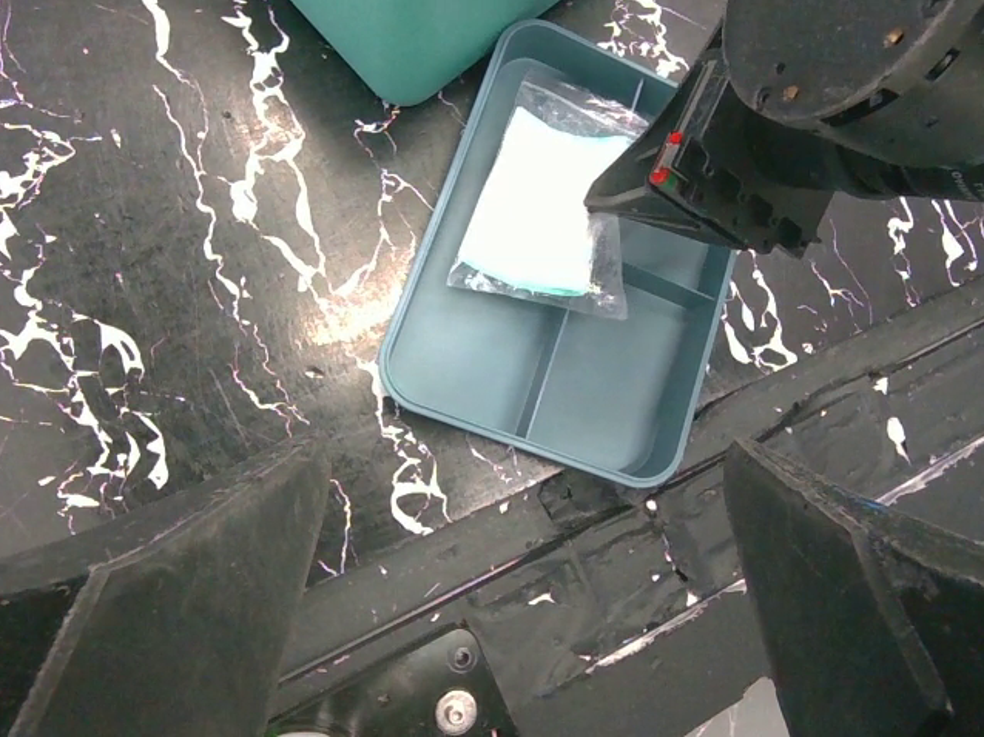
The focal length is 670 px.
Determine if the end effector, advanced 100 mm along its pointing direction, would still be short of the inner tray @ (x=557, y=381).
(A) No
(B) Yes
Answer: (B)
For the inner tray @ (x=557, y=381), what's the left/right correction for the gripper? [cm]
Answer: Right: 1.5 cm.
